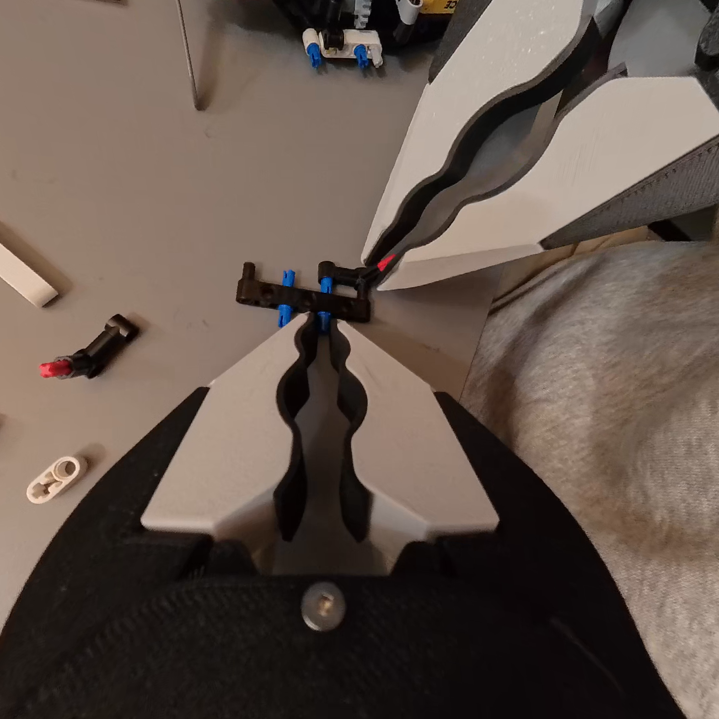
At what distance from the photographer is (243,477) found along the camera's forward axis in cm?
7.1

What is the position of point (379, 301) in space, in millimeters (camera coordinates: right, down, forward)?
(8, -26, 167)

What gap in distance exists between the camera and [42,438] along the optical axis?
11.1 cm

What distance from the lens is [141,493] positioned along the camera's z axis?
0.217 feet

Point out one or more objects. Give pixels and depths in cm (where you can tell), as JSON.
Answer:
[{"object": "small white link", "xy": [57, 479], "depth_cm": 10.4}, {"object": "blue pin", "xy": [323, 322]}, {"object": "desk", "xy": [157, 182], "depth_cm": 14.1}, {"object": "black beam", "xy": [299, 298], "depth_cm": 14.7}]

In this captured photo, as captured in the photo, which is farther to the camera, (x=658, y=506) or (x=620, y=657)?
(x=658, y=506)

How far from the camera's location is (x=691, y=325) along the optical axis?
16.4cm

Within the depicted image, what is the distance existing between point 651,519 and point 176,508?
0.14m

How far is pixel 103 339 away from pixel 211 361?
0.04 meters

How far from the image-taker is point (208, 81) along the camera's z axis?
0.521 ft

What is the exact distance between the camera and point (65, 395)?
0.380ft

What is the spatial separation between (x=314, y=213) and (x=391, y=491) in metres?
0.13

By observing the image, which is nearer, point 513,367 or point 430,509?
point 430,509

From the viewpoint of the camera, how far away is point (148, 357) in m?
0.13

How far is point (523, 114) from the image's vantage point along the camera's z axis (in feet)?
0.72

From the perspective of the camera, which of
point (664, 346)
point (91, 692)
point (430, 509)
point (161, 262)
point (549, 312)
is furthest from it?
point (549, 312)

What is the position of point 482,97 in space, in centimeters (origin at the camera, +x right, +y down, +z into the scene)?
(3.4, -7.5, 10.7)

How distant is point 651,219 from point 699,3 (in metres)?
0.05
